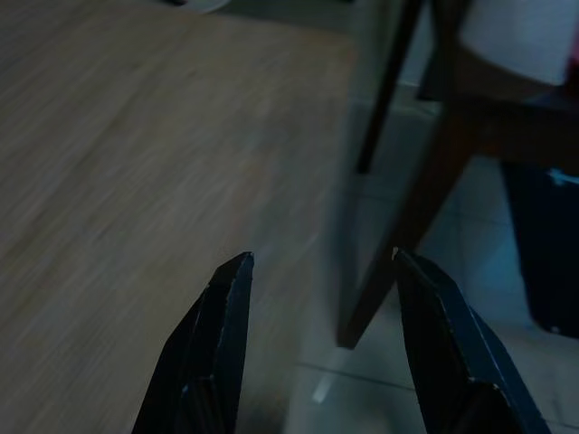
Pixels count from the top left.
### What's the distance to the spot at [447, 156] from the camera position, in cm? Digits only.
38.7

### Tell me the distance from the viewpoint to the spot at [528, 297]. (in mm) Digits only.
871

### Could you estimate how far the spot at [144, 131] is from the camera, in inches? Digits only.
10.9

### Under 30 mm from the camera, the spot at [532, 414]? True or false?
False

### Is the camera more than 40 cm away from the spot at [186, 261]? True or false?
False

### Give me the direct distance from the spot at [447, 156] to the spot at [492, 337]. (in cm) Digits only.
34.8

